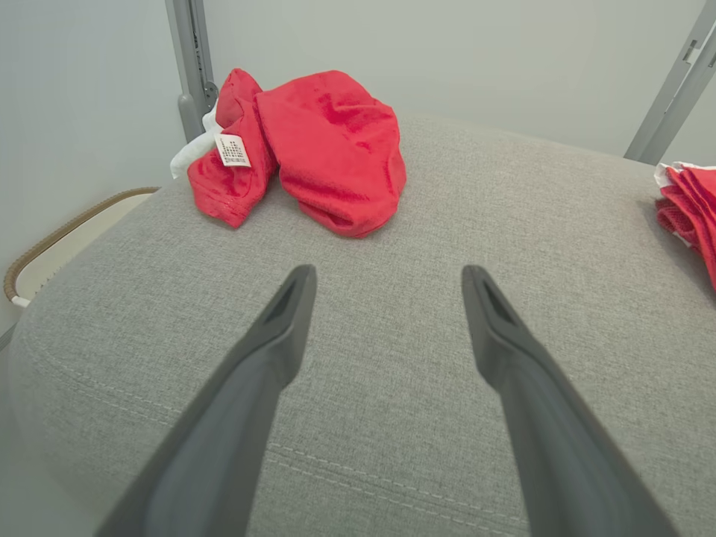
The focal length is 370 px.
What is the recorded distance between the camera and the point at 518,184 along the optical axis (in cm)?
35.4

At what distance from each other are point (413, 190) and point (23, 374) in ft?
1.038

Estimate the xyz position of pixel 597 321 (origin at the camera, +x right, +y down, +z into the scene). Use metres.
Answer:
(0.164, 0.036, 0.240)

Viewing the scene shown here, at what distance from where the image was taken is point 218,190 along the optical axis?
0.954 feet

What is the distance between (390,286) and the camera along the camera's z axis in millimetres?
252

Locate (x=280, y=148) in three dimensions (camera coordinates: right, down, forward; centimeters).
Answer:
(-6.1, -9.5, 28.9)

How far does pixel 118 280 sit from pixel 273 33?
0.749 m

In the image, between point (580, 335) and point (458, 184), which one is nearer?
point (580, 335)

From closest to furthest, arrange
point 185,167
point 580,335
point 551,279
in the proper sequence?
point 580,335, point 551,279, point 185,167

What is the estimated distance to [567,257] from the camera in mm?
279

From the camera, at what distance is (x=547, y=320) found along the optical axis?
0.238m

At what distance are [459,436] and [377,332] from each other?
7.5 cm

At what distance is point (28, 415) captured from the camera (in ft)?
0.785

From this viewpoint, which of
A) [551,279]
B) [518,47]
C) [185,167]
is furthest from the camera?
[518,47]

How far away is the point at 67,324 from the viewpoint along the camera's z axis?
23.6cm

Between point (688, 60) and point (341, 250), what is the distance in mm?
788

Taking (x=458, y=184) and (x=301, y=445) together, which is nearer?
(x=301, y=445)

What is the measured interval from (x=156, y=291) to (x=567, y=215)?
0.338m

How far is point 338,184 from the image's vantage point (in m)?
0.280

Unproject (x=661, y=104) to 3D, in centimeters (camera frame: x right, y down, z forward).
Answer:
(59.2, -32.2, 65.4)

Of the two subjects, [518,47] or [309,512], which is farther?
[518,47]

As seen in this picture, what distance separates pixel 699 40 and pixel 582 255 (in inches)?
25.73

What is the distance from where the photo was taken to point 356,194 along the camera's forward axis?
0.281 m
